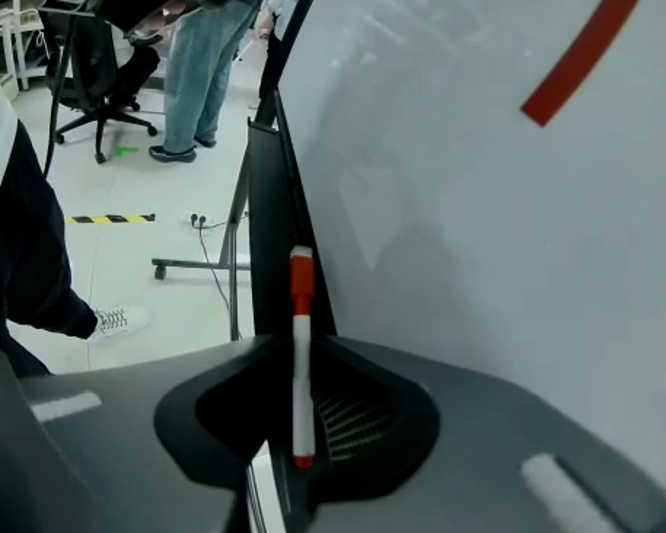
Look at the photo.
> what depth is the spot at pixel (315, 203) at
The depth is 0.161m.
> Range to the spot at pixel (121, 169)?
It's about 0.739m away.
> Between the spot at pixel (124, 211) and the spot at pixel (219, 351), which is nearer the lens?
The spot at pixel (219, 351), it seems.
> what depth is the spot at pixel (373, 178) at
The depth is 0.108m.
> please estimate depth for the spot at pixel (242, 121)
The depth is 1.271m.
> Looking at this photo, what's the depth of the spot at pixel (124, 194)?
Somewhere near 0.717m.
